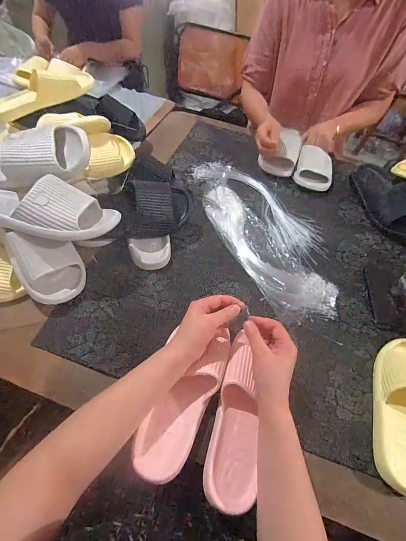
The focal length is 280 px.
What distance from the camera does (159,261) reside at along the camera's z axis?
0.601 meters

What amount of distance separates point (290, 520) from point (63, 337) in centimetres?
43.1

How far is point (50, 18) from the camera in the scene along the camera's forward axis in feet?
3.873

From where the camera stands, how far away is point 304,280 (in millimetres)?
610

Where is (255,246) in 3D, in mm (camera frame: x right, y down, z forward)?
(124, -58, 673)

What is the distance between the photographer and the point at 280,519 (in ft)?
1.148

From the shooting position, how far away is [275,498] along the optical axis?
0.362 m

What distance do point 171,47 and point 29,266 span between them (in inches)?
91.41

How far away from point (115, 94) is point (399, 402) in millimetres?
1214

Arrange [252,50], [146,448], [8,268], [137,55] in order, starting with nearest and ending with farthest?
[146,448]
[8,268]
[252,50]
[137,55]

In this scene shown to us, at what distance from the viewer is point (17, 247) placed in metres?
0.494

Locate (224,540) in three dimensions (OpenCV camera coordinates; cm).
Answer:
(2.9, 36.9, 38.8)

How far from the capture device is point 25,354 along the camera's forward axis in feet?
1.601

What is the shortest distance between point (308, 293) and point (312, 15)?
0.801m

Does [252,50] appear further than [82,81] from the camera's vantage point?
Yes

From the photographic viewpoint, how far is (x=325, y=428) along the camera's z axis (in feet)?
1.512

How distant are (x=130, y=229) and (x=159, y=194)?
0.316 ft

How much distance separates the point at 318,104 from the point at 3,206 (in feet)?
3.002

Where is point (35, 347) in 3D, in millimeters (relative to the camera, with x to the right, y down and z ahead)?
(-291, 135, 496)

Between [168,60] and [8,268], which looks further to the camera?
[168,60]

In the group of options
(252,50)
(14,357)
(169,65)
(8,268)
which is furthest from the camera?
(169,65)

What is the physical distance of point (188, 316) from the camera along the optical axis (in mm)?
453

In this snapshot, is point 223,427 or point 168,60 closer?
point 223,427
